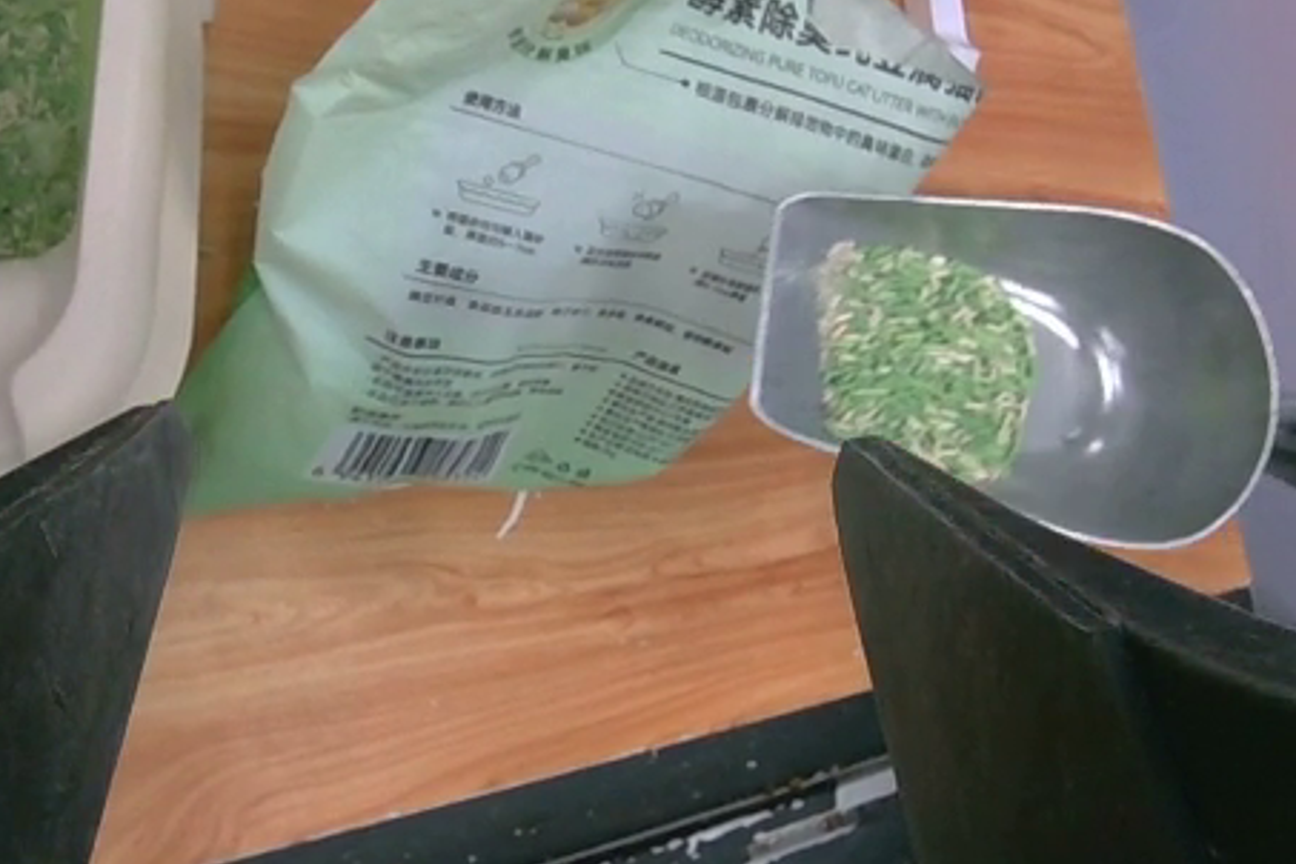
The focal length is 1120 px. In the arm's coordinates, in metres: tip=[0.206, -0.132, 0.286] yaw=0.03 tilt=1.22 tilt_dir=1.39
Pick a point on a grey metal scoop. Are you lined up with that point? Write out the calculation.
Grey metal scoop: pixel (1154, 404)
Where the gripper would land, going straight down: (110, 559)
Offset right in the image ≈ 0.207 m
Offset up in the image ≈ 0.037 m
Image right, in the arm's axes = (cos(yaw), sin(yaw)) = (cos(0.03), sin(0.03)) = (1.000, 0.030)
Image up, in the arm's axes = (-sin(yaw), cos(yaw)) = (-0.030, 1.000)
Move = offset right · image right + offset up · image up = 0.207 · (1.000, 0.030) + 0.037 · (-0.030, 1.000) = (0.206, 0.043) m
Goal = tip + move = (0.206, -0.132) + (0.206, 0.043) = (0.412, -0.089) m
Length of the move = √(0.206² + 0.043²) = 0.210 m
Lined up (within 0.02 m)? 0.210 ≥ 0.02, so no
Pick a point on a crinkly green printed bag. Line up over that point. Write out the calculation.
Crinkly green printed bag: pixel (536, 161)
Where the gripper would land, going straight down: (110, 559)
Offset right in the image ≈ 0.082 m
Offset up in the image ≈ 0.113 m
Image right, in the arm's axes = (cos(yaw), sin(yaw)) = (cos(0.03), sin(0.03)) = (1.000, 0.030)
Image up, in the arm's axes = (-sin(yaw), cos(yaw)) = (-0.030, 1.000)
Move = offset right · image right + offset up · image up = 0.082 · (1.000, 0.030) + 0.113 · (-0.030, 1.000) = (0.079, 0.115) m
Goal = tip + move = (0.206, -0.132) + (0.079, 0.115) = (0.285, -0.017) m
Length of the move = √(0.079² + 0.115²) = 0.140 m
Lined up already (within 0.02 m)? 0.140 ≥ 0.02, so no
